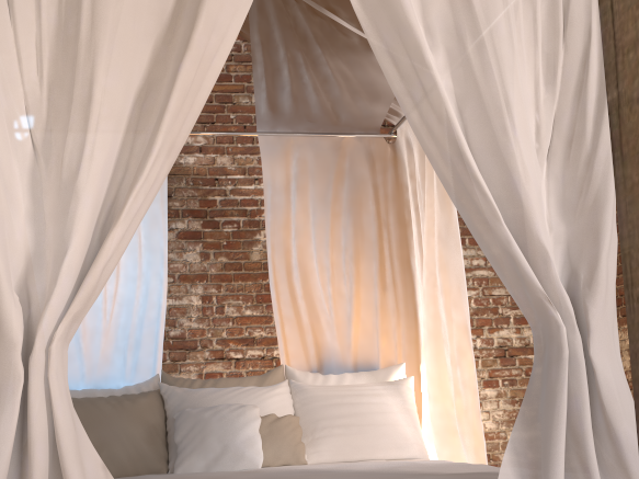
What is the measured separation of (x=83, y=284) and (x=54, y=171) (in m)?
0.30

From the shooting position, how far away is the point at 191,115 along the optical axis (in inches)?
97.4

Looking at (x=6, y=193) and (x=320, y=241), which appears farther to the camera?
(x=320, y=241)

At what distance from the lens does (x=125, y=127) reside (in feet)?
7.93

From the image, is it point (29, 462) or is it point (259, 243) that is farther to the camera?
point (259, 243)

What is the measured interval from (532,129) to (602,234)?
350mm

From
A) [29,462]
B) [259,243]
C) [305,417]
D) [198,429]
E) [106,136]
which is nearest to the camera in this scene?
[29,462]

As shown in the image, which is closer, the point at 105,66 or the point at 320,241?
the point at 105,66

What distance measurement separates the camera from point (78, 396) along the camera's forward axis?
4.32 meters

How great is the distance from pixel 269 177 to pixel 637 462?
8.86 ft

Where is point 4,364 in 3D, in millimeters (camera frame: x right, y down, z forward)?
(-709, 283, 2199)

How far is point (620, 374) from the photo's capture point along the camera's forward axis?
2.53 metres

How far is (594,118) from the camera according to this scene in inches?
103

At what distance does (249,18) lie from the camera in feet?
14.2

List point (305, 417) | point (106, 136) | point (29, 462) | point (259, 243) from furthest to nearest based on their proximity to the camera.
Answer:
1. point (259, 243)
2. point (305, 417)
3. point (106, 136)
4. point (29, 462)

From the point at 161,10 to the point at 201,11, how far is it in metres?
0.12

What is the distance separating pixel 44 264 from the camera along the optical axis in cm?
233

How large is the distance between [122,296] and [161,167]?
2.16 m

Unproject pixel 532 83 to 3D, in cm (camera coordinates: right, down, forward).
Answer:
(58, -43, 267)

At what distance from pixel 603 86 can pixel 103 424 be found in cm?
252

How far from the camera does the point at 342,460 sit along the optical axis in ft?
13.7

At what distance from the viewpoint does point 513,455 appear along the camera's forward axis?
8.35 feet

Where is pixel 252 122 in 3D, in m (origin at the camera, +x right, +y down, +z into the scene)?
(-0.42, -0.73, 6.13)
